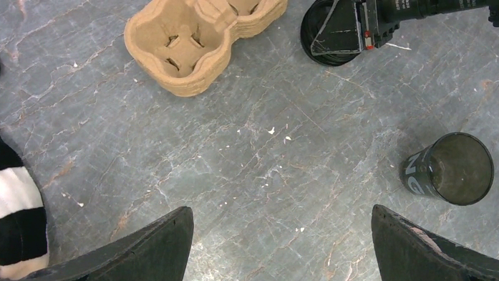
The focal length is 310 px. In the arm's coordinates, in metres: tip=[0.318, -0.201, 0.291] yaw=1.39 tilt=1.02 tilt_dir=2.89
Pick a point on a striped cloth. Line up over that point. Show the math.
Striped cloth: at (11, 214)
Spot straight below the gripper: (259, 213)
Error right in the picture: about -0.282 m
Error up in the picture: about 0.000 m
Picture right, in the arm's axes = (cos(yaw), sin(yaw)) = (cos(1.39), sin(1.39)) = (0.180, 0.984)
Picture up, in the arm's axes = (-sin(yaw), cos(yaw)) = (-0.984, 0.180)
Move = error right * picture right + error up * picture up = -0.282 * (0.180, 0.984) + 0.000 * (-0.984, 0.180) = (-0.051, -0.277) m
New position = tip + move = (0.318, -0.201) + (-0.051, -0.277) = (0.267, -0.478) m
Length of the move = sqrt((-0.051)^2 + (-0.277)^2) = 0.282 m
Lined up to begin with (within 0.02 m)? 0.282 >= 0.02, so no
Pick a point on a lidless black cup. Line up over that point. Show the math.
Lidless black cup: at (447, 173)
Spot straight below the gripper: (259, 213)
Error right in the picture: about 0.264 m
Error up in the picture: about 0.054 m
Picture right, in the arm's axes = (cos(yaw), sin(yaw)) = (cos(1.39), sin(1.39)) = (0.180, 0.984)
Picture up, in the arm's axes = (-sin(yaw), cos(yaw)) = (-0.984, 0.180)
Move = error right * picture right + error up * picture up = 0.264 * (0.180, 0.984) + 0.054 * (-0.984, 0.180) = (-0.006, 0.269) m
New position = tip + move = (0.318, -0.201) + (-0.006, 0.269) = (0.312, 0.068) m
Length of the move = sqrt((-0.006)^2 + 0.269^2) = 0.269 m
Lined up to begin with (within 0.02 m)? 0.269 >= 0.02, so no
